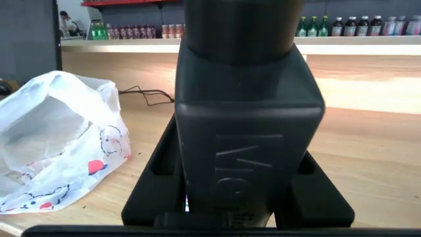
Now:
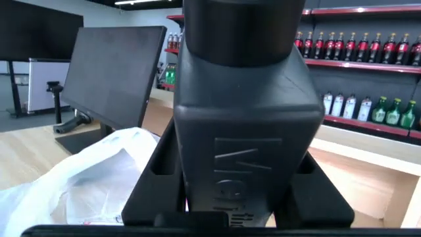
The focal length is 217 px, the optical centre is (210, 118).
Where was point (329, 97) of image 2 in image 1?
hidden
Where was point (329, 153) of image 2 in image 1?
hidden
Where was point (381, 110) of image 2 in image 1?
[302, 29]
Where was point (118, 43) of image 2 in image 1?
out of view
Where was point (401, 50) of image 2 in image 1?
out of view
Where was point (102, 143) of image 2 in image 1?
[20, 93]
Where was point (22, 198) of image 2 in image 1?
out of view
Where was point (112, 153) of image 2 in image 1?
[37, 102]
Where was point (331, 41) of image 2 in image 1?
out of view
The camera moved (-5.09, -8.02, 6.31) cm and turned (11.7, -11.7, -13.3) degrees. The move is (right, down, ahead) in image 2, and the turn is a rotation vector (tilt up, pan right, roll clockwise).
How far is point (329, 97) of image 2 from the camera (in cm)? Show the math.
Same point in image 1: hidden, so can't triangulate
Depth by eye: about 176.6 cm
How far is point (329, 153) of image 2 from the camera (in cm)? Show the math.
Same point in image 1: hidden, so can't triangulate
Depth by eye: about 48.4 cm
